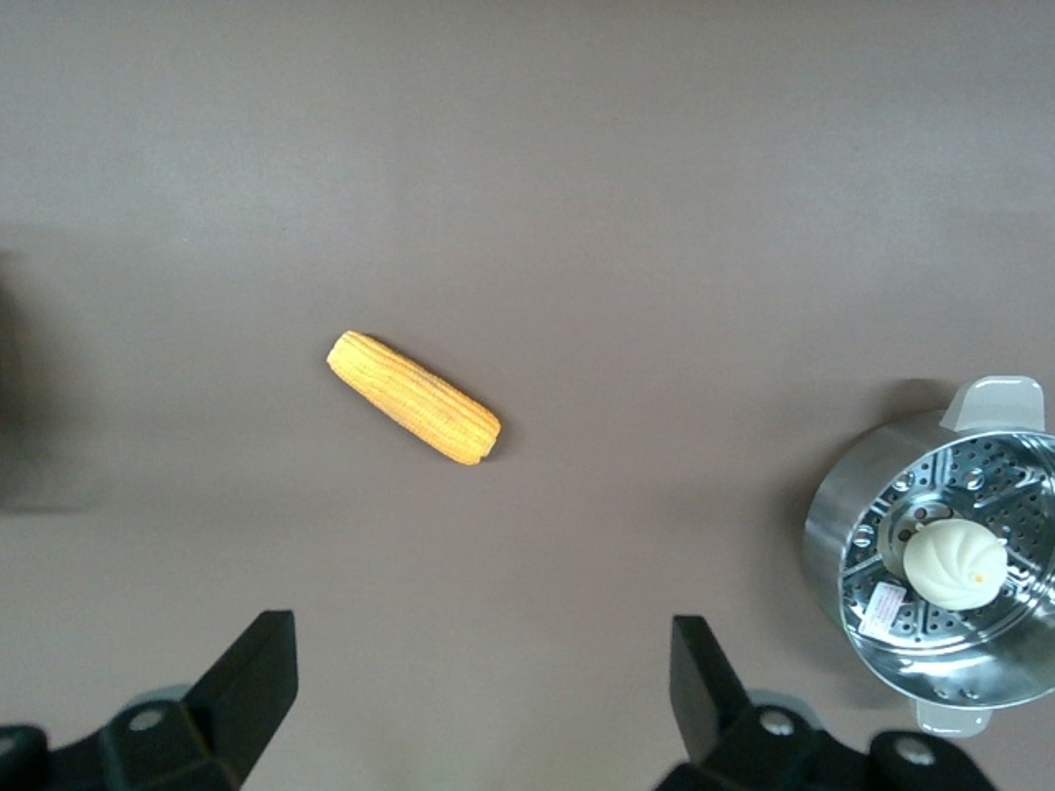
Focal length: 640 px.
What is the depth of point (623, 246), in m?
0.531
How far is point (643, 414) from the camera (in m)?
0.561
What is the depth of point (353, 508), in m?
0.586
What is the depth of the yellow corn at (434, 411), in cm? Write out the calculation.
Actual size ~ 15.1 cm
Edges: (335, 346), (490, 447)
Apparent size = sqrt((490 - 335)**2 + (447 - 346)**2) = 185 px
Distance from the camera = focal length * actual size / apparent size = 640 * 15.1 / 185 = 52.2 cm
